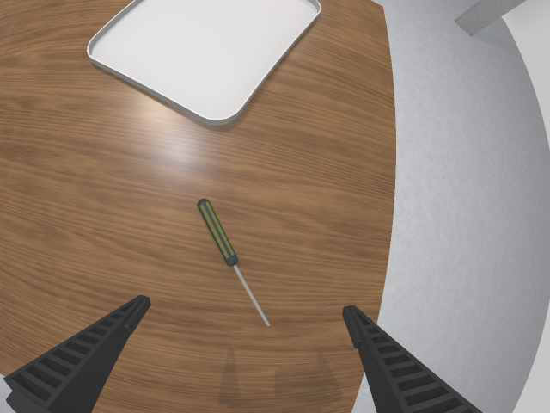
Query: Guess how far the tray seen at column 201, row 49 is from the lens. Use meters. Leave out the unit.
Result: 0.256
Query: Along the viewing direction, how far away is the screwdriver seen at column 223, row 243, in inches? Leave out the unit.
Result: 9.2
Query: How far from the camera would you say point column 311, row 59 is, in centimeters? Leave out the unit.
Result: 29.6
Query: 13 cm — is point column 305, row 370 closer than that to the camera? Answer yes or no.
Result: no
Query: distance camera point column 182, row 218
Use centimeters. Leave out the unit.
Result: 24.0
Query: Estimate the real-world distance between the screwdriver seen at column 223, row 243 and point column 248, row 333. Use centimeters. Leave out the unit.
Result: 10.3
